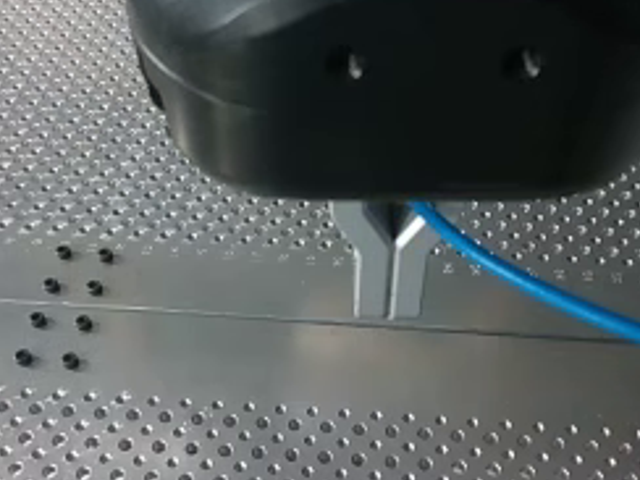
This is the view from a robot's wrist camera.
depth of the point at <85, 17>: 77.6 centimetres
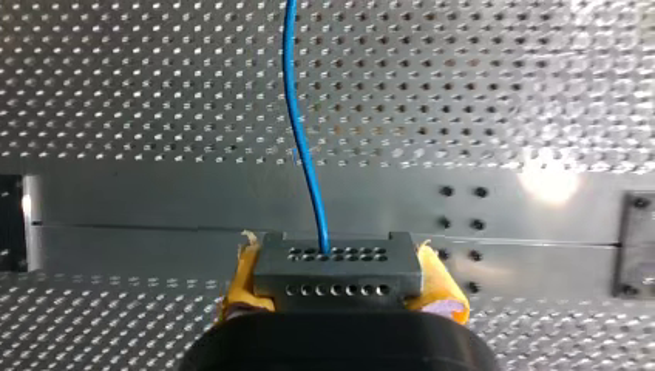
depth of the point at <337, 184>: 44.2 centimetres
